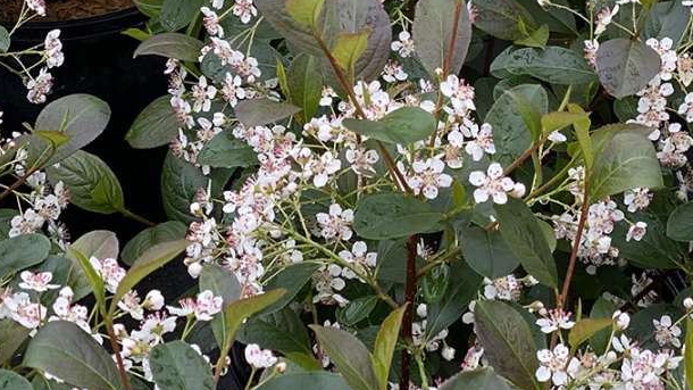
Q: Check whether the black nursery pot at x=100, y=80 lies at a greater depth than point x=572, y=387. Yes or no?
A: Yes.
Q: Distance of point x=653, y=15 from the lens? Answer in a sentence.
A: The estimated depth of point x=653, y=15 from the camera is 1152 millimetres.
Q: How far is point x=473, y=158 from where the picture was taken? Answer in a sentence.
A: The estimated depth of point x=473, y=158 from the camera is 1078 millimetres.
Q: Find the distance between point x=374, y=267 and the camera. Answer in a sentence.
A: Point x=374, y=267 sits 1122 millimetres from the camera.
